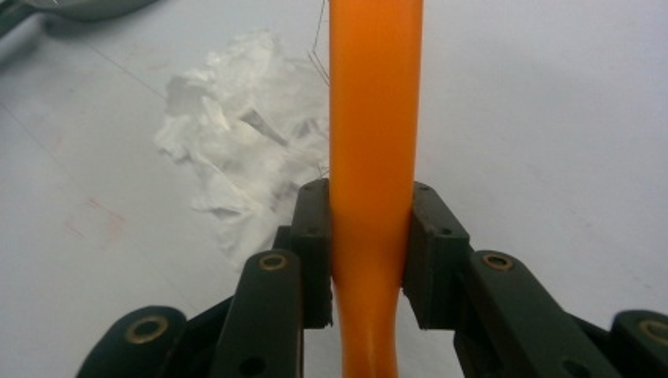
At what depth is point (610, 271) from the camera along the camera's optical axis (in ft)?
0.536

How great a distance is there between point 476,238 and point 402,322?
2.32 inches

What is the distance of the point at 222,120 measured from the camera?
0.823 feet

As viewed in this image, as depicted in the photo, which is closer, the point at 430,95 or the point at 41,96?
the point at 430,95

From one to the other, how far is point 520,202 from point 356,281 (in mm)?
135

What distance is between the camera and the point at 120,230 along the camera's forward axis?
23.0cm

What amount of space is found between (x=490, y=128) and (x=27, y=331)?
0.313 metres

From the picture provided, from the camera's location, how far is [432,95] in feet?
0.733

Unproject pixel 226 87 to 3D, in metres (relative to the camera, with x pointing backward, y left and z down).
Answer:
(-0.264, 0.083, -0.078)

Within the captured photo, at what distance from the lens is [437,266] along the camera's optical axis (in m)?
0.076

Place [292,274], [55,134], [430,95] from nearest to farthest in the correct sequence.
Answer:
1. [292,274]
2. [430,95]
3. [55,134]

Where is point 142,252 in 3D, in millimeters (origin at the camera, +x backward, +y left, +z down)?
(-220, 123, 41)

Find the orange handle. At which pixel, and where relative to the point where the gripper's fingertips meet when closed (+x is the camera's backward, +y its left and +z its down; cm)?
[372,158], offset (3.0, -0.1, -1.4)

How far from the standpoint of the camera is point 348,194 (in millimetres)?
86

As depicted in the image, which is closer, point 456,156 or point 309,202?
point 309,202

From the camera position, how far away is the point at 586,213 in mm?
176

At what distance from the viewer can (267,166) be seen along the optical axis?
0.221 metres

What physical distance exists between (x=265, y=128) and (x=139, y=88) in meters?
0.130
